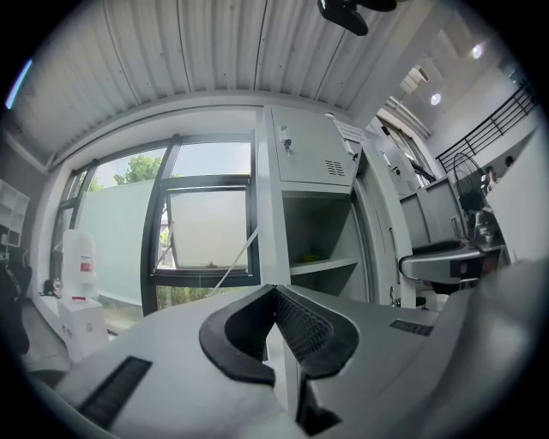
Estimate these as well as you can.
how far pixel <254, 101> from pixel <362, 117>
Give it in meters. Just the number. 1.286
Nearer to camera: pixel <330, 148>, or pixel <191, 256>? pixel <330, 148>
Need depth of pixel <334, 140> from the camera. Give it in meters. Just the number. 0.475
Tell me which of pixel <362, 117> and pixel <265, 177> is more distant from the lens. pixel <362, 117>
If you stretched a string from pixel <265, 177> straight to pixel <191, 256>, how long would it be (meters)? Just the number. 1.112
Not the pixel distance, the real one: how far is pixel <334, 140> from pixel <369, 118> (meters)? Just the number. 1.467
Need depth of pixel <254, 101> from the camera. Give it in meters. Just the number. 1.059
